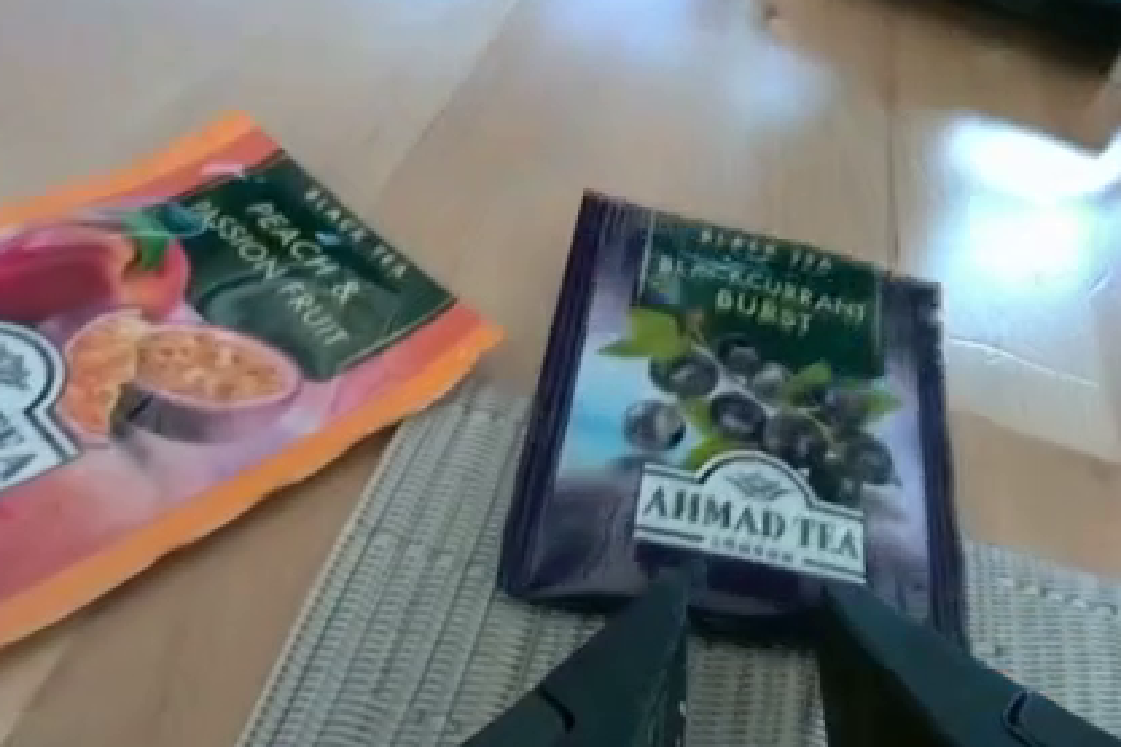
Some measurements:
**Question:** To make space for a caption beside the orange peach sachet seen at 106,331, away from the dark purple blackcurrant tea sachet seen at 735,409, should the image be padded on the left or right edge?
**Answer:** left

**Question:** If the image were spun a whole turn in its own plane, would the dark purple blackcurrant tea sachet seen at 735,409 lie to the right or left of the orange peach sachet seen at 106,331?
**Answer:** right

